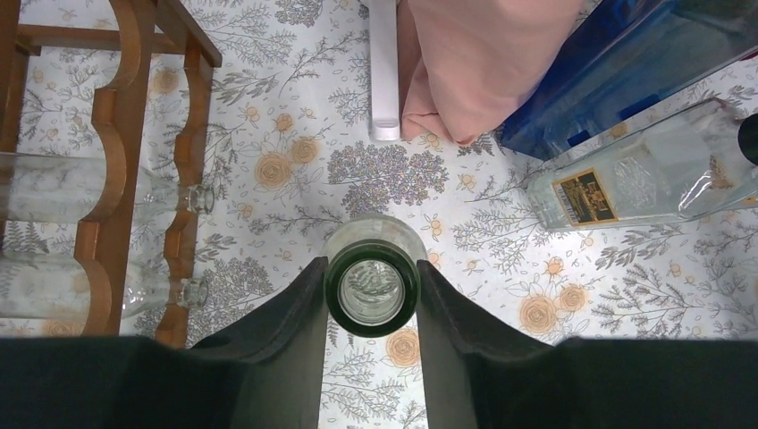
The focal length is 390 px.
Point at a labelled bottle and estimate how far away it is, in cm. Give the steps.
Pixel: (672, 174)
Endpoints: (633, 133), (671, 222)
Size in the image = sqrt((671 - 633)**2 + (222 - 133)**2) = 97 px
True size ~ 6.1 cm
Distance from the camera = focal length * true size / size in the image = 390 * 6.1 / 97 = 24.5 cm
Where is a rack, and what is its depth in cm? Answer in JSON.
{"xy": [104, 228], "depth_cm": 27.3}
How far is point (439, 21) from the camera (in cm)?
25.8
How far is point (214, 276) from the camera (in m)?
0.413
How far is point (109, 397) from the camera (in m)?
0.031
